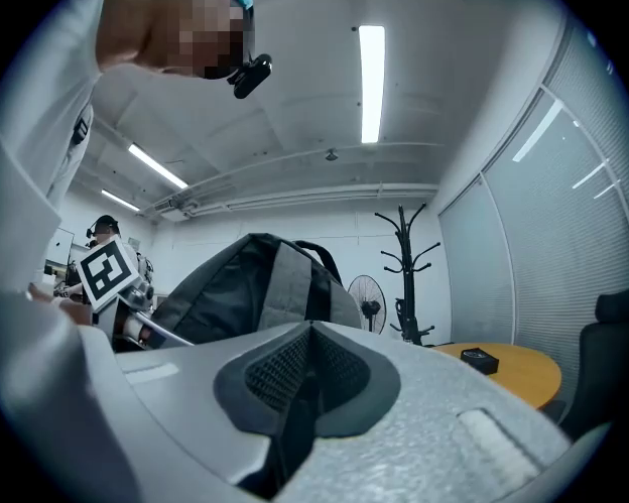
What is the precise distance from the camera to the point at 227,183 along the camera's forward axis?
262.2cm

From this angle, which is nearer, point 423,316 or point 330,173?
point 423,316

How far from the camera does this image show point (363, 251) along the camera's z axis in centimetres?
232.5

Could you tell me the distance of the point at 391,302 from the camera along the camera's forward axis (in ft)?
6.694

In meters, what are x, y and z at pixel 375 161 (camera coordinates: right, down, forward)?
(0.972, -1.421, 2.116)

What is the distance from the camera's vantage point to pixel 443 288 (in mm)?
1751

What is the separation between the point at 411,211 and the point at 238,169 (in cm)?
284.4

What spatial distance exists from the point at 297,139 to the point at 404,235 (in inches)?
95.60

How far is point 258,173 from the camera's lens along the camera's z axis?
2.550 m

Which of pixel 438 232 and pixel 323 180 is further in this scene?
pixel 323 180

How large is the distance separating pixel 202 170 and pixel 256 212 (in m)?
1.515

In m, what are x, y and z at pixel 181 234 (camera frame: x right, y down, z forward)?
(-3.606, -0.459, 3.341)

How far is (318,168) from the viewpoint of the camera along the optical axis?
2.556 m

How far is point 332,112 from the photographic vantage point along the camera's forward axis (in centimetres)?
174.0

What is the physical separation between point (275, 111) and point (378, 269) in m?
2.800

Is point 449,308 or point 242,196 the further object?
point 242,196

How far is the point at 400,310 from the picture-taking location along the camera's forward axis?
150.2 centimetres

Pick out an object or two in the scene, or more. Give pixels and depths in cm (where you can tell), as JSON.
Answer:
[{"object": "backpack", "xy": [256, 288]}, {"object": "coat rack", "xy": [404, 273], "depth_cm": 70.9}]
